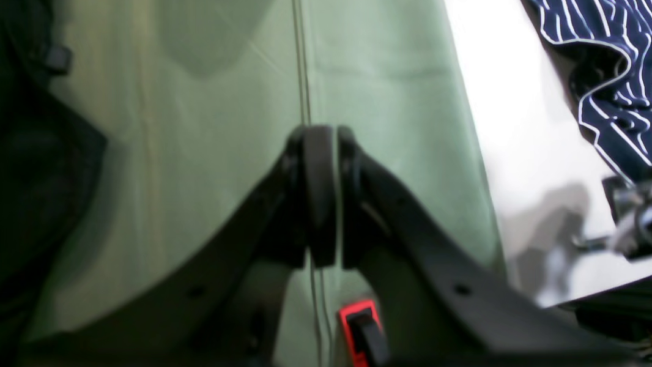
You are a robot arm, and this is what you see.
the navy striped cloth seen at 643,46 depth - 41.6 cm
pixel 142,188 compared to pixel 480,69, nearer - pixel 142,188
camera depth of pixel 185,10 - 28.4 cm
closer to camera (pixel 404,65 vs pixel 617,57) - pixel 404,65
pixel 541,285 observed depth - 31.2 cm
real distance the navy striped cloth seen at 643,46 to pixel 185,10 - 54.9 cm
